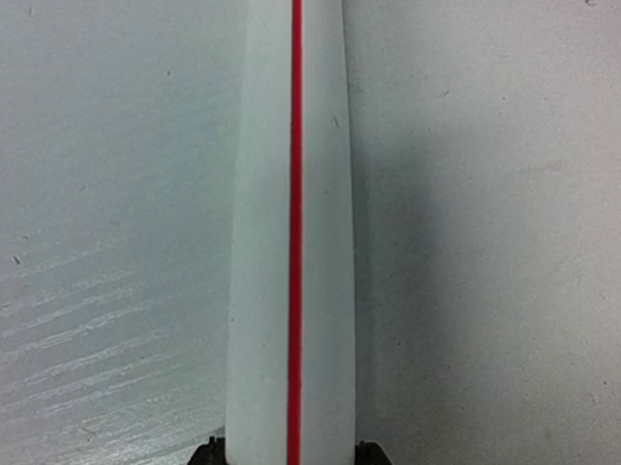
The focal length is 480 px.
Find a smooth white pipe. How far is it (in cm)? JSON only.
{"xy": [260, 366], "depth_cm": 9.6}
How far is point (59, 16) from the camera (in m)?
0.125
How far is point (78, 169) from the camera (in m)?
0.110
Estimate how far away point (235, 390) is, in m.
0.095
